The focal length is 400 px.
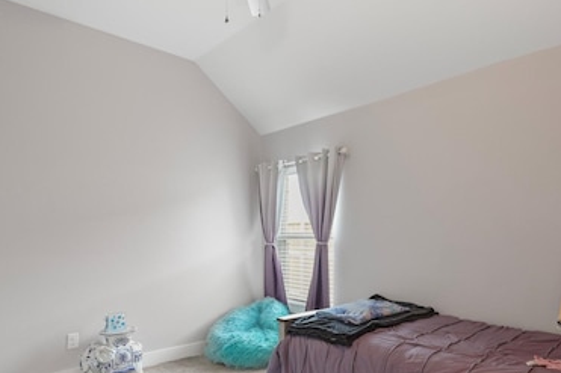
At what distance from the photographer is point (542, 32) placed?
2.60 meters

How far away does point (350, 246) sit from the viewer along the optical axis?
12.0 ft

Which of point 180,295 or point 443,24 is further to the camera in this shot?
point 180,295

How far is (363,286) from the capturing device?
3.53 m

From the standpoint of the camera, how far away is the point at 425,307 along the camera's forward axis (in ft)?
9.96

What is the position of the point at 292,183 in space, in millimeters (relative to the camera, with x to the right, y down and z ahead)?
(124, -8, 4330)

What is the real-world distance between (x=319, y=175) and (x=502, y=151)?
5.13 ft

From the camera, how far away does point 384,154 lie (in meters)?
3.48

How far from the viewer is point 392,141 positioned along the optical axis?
3.44m

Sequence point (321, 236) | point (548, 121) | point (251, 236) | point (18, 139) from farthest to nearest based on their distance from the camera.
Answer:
point (251, 236) > point (321, 236) > point (18, 139) > point (548, 121)

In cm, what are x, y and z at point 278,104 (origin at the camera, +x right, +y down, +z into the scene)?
(-2, -79, 415)

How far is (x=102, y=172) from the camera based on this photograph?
3.46 meters

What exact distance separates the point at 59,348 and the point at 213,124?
2.54 m

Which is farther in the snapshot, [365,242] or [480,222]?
[365,242]

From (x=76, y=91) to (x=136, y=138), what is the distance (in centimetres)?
60

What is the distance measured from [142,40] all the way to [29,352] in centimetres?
281

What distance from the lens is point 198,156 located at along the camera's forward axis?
413 cm

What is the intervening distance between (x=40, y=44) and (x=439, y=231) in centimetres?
345

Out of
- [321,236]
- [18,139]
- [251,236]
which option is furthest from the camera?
[251,236]

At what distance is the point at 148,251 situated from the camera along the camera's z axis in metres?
3.66

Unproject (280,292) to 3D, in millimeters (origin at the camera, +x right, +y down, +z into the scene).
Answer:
(-4, 1163, 4219)

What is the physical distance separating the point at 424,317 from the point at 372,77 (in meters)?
1.94

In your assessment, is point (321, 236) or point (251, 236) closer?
point (321, 236)
